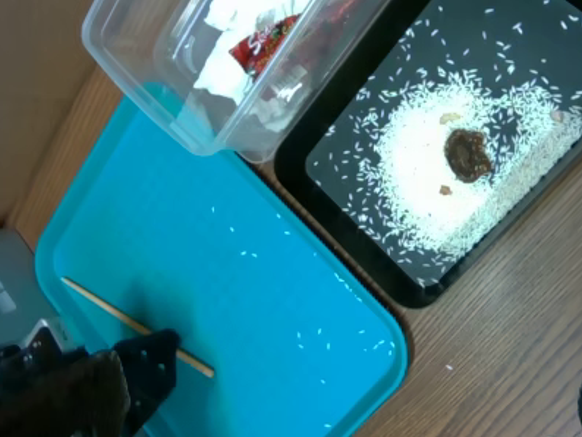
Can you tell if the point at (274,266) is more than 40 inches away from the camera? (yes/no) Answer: No.
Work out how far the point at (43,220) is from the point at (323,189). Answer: Around 15.5 inches.
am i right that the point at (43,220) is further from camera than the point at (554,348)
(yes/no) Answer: Yes.
